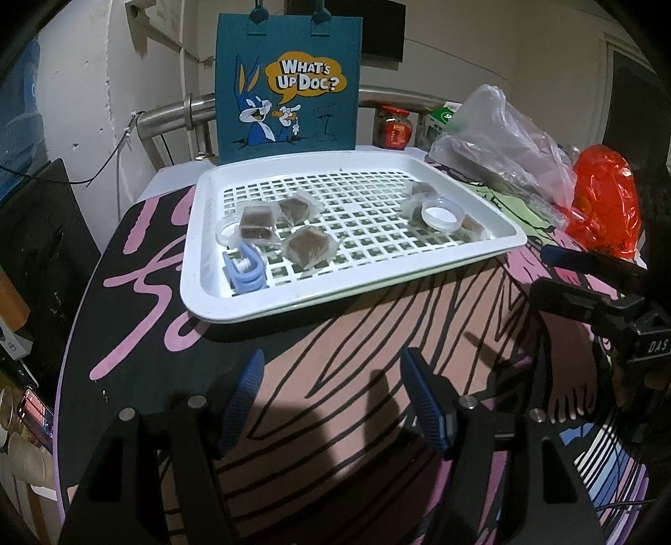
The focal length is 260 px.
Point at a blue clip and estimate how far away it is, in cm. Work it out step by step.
Pixel: (243, 281)
Edge pixels: (227, 279), (263, 260)
Size in the image = √((263 − 227)² + (279 − 260)²) = 41 px
Physical size ≈ 2.7 cm
Distance from the camera = focal length × physical size / size in the image = 260 × 2.7 / 41 = 17.1 cm
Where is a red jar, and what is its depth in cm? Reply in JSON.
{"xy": [392, 131], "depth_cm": 49.5}
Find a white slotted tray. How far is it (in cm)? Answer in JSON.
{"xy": [360, 188], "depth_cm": 30.6}
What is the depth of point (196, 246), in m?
0.168
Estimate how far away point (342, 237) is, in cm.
22.5
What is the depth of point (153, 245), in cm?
22.4
